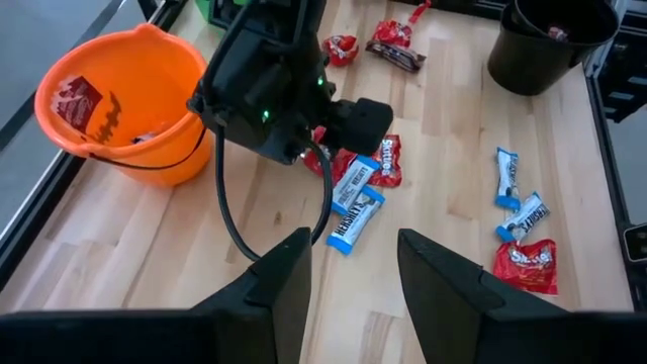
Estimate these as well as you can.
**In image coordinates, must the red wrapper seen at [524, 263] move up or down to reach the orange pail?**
up

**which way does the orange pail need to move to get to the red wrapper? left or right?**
right

